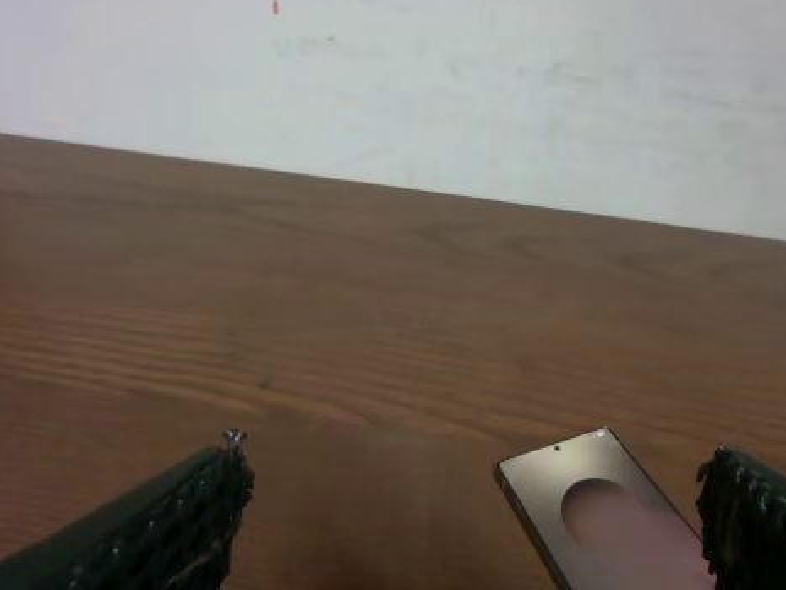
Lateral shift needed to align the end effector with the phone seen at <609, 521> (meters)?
Just about 0.068 m right.

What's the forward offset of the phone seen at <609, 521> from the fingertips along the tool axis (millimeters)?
125 mm in the pointing direction.

